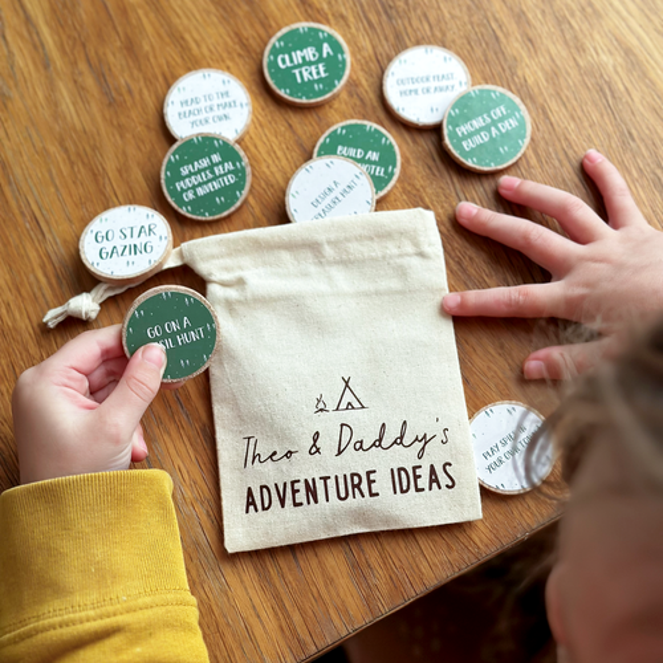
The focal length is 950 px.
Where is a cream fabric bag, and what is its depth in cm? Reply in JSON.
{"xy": [334, 381], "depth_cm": 38.9}
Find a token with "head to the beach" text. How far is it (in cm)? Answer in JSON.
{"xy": [207, 105], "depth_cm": 42.6}
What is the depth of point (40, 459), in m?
0.364
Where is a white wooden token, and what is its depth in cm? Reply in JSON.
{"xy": [509, 448], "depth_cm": 38.7}
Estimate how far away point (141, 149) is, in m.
0.421
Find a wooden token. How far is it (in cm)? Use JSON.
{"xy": [174, 329], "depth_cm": 38.1}
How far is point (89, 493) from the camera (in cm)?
35.8
